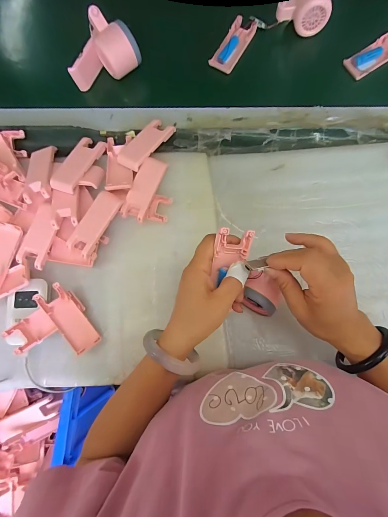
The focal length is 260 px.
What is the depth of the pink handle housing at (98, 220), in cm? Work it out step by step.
Opposite edges: (118, 197), (82, 256)
Physical size ~ 10.2 cm
Size in pixels = sqrt((118 - 82)**2 + (256 - 197)**2) = 69 px
Depth = focal length * physical size / size in pixels = 260 * 10.2 / 69 = 38.4 cm
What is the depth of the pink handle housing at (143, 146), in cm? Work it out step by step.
Opposite edges: (170, 125), (129, 168)
Physical size ~ 9.3 cm
Size in pixels = sqrt((170 - 129)**2 + (168 - 125)**2) = 59 px
Depth = focal length * physical size / size in pixels = 260 * 9.3 / 59 = 41.0 cm
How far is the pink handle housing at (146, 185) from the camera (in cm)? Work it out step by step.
Opposite edges: (150, 157), (124, 217)
Physical size ~ 9.9 cm
Size in pixels = sqrt((150 - 124)**2 + (217 - 157)**2) = 65 px
Depth = focal length * physical size / size in pixels = 260 * 9.9 / 65 = 39.6 cm
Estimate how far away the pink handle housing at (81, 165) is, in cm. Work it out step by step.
Opposite edges: (100, 141), (61, 191)
Physical size ~ 9.6 cm
Size in pixels = sqrt((100 - 61)**2 + (191 - 141)**2) = 63 px
Depth = focal length * physical size / size in pixels = 260 * 9.6 / 63 = 39.6 cm
